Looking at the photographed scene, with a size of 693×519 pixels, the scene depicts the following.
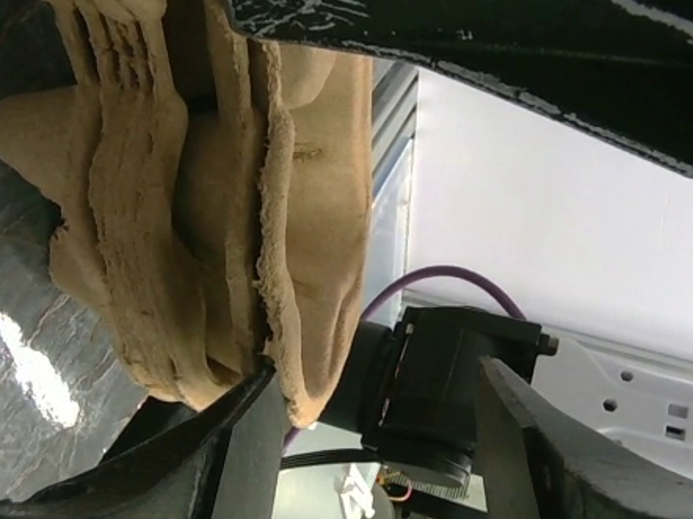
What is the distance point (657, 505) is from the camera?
0.200 ft

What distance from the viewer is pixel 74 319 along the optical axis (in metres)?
0.200

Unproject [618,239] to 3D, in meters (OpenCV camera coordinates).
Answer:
(0.265, -0.020, 0.585)

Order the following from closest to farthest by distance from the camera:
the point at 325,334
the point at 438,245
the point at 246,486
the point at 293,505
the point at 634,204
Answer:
the point at 246,486 < the point at 325,334 < the point at 293,505 < the point at 634,204 < the point at 438,245

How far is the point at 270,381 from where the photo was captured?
0.128 m

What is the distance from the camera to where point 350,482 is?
25.73 inches

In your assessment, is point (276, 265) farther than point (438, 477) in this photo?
No

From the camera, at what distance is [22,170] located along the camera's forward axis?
157 mm

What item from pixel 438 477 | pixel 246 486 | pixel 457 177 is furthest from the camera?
pixel 457 177

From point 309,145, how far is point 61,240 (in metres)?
0.077

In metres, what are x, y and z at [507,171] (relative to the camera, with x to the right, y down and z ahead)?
(0.154, -0.084, 0.587)

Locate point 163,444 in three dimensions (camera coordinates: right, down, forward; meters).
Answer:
(-0.028, 0.028, 0.094)

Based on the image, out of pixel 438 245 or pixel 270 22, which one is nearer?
pixel 270 22

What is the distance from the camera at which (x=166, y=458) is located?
0.088 m

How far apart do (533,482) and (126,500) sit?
5.3 centimetres

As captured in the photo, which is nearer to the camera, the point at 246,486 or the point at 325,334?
the point at 246,486

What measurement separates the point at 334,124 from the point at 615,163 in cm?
42.3

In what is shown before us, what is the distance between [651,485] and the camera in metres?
0.072

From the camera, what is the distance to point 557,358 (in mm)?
286

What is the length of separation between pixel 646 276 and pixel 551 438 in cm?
57.7

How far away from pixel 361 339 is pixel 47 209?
0.180 metres

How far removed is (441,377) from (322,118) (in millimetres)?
149

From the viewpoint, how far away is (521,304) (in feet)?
2.257
